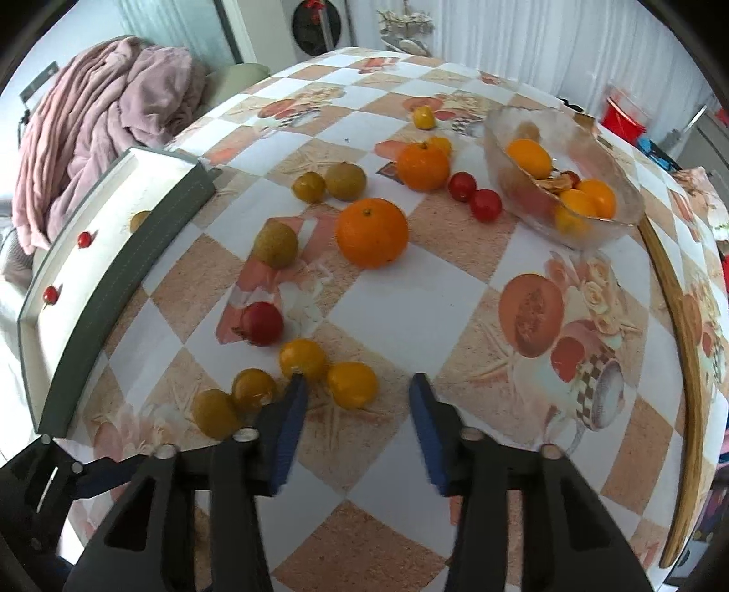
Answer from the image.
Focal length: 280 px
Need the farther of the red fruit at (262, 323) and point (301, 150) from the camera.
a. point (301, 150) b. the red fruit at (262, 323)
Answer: a
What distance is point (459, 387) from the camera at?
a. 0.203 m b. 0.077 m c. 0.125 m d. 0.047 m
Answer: c
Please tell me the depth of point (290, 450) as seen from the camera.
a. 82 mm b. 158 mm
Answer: a
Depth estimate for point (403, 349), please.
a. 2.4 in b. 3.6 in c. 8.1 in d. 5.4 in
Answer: d
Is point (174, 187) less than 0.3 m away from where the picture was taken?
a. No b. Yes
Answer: b
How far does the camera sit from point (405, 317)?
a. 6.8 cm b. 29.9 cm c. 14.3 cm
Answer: c
